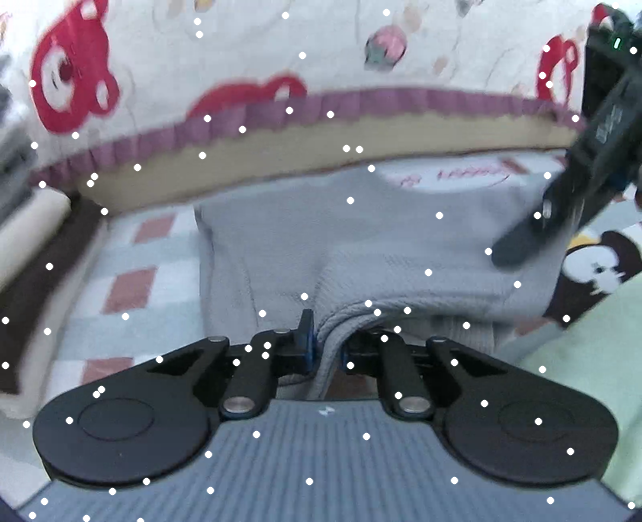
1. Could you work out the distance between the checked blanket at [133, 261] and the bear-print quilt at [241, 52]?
About 33.4 cm
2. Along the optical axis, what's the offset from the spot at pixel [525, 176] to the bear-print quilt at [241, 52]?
About -8.1 cm
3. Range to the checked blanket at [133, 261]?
About 34.2 cm
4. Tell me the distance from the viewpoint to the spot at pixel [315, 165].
About 49.1 cm
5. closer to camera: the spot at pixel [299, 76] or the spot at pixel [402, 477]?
The spot at pixel [402, 477]
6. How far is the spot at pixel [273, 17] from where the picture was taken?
About 33.3 cm
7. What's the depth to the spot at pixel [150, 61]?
About 32.8 cm
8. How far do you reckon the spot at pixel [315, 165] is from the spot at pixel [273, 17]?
About 25.9 cm
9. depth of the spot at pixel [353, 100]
About 43.4 cm
